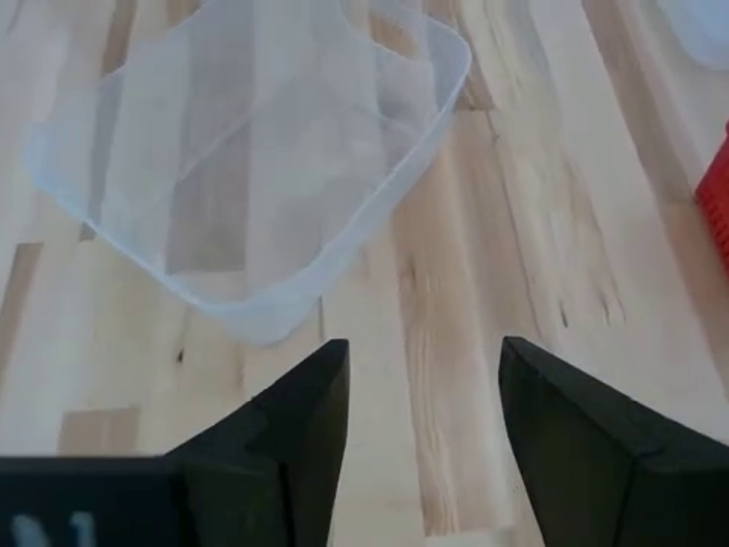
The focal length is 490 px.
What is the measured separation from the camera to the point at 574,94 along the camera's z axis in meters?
0.36

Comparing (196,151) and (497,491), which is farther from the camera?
(196,151)

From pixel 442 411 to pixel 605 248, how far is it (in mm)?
147

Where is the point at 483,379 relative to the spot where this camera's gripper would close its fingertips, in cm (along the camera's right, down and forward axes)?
(5.1, 3.8, 15.8)

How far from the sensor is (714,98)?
35.9 centimetres

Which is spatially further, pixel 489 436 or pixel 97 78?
pixel 97 78

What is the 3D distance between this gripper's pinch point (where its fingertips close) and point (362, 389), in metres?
0.16

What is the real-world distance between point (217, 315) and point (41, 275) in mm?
107

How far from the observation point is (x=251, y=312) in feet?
0.92

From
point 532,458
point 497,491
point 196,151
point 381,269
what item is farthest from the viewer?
point 196,151

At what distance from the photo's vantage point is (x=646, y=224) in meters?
0.31

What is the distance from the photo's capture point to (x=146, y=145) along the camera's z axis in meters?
0.33

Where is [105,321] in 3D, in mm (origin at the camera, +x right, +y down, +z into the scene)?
(-144, 27, 278)

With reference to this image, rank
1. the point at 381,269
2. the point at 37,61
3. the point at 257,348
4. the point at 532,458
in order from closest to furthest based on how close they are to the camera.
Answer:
the point at 532,458 < the point at 257,348 < the point at 381,269 < the point at 37,61

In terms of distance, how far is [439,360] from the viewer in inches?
10.68

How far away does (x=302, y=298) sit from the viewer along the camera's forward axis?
0.29 m

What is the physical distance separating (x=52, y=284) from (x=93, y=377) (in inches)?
2.51

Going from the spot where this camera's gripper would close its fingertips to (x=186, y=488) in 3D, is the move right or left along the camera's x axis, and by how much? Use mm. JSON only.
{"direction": "left", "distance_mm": 27}

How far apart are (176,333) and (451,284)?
158mm

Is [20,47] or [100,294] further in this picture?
[20,47]

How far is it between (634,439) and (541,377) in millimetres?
22

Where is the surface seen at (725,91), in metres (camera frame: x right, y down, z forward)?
(0.271, -0.136, 0.362)

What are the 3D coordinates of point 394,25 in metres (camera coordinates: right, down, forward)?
(0.023, -0.193, 0.386)

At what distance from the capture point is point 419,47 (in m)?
0.38

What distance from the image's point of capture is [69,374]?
0.868 ft

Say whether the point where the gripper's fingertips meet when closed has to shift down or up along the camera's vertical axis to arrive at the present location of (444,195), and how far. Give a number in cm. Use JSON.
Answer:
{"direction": "up", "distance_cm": 7.0}

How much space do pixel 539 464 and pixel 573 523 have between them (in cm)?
1.2
